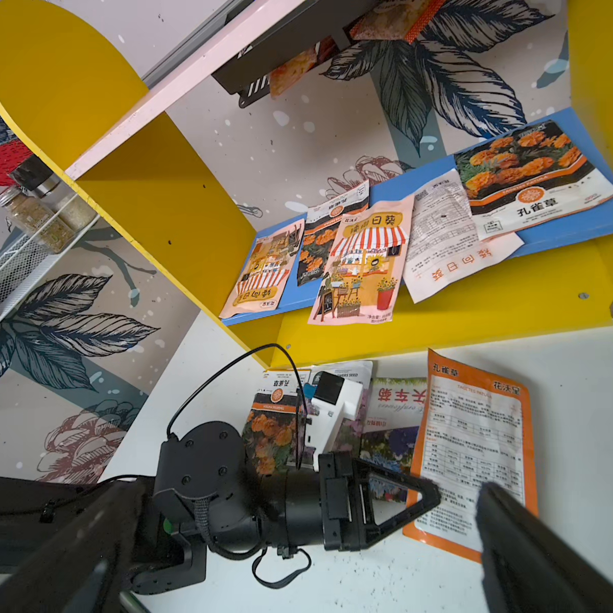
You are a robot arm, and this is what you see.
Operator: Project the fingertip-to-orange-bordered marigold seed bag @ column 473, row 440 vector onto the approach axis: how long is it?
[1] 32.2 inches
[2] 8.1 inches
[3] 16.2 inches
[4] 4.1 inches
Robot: 2
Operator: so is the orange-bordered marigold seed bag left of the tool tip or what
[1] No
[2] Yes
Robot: 1
